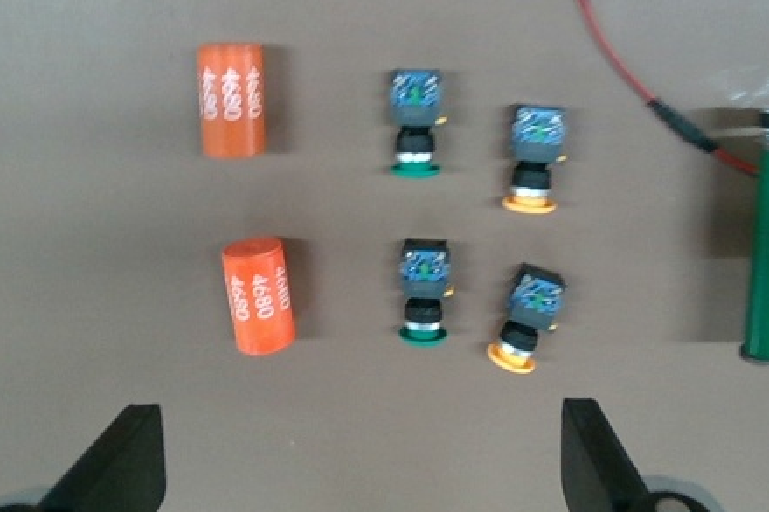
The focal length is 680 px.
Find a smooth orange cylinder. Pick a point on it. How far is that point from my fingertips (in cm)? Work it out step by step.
Where the fingertips would meet: at (366, 417), depth: about 16.4 cm
Smooth orange cylinder: at (231, 67), depth: about 47.3 cm
Forward = object depth - fingertip depth = 47.3 - 16.4 = 30.9 cm
Right of the fingertips: about -11.4 cm
Down from the fingertips: about -12.8 cm
Total distance = sqrt(forward^2 + right^2 + down^2) = sqrt(30.9^2 + (-11.4)^2 + (-12.8)^2) = 35.3 cm
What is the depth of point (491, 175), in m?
0.521
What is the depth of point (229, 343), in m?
0.564
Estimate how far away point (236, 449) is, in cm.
58.6
